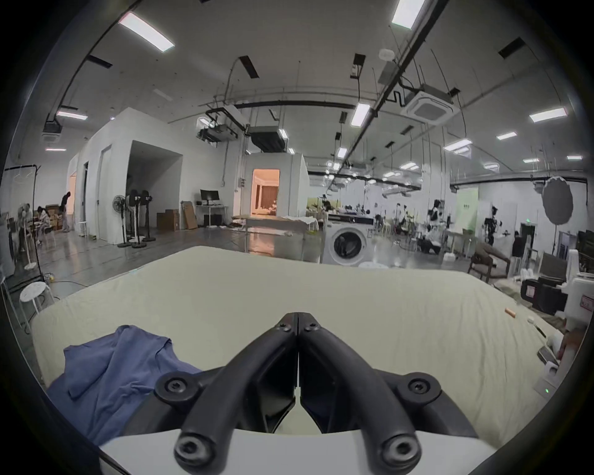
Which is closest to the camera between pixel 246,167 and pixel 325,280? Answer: pixel 325,280
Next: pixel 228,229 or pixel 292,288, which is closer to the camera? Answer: pixel 292,288
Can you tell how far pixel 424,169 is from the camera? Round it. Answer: 5.8 m
